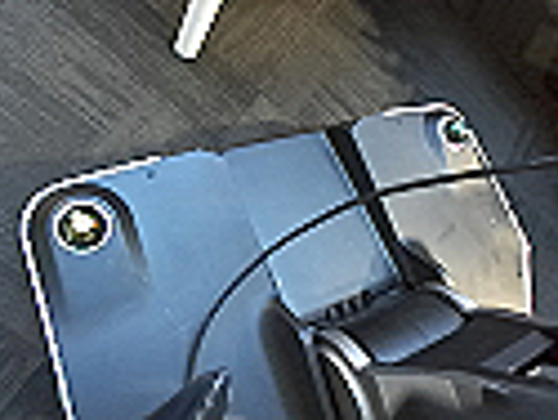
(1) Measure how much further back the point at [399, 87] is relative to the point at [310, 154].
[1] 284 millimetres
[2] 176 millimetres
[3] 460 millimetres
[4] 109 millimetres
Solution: [3]
